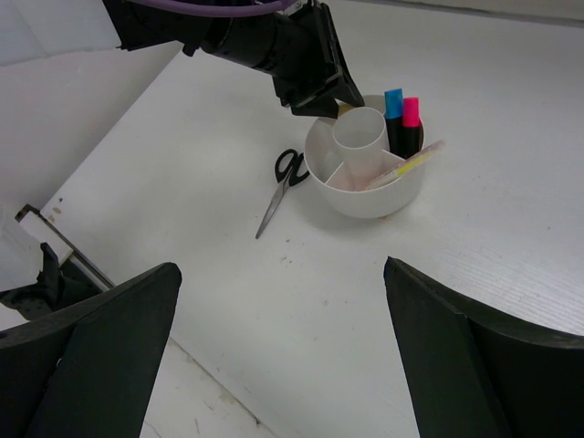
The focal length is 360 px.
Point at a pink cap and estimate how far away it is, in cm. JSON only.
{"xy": [411, 102], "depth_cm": 41.8}
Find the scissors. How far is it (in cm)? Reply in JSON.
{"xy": [288, 178], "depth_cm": 56.4}
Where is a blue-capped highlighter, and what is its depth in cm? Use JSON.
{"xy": [394, 96], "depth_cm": 43.2}
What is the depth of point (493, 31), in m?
0.567
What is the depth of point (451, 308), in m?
0.089
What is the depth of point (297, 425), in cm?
41.2
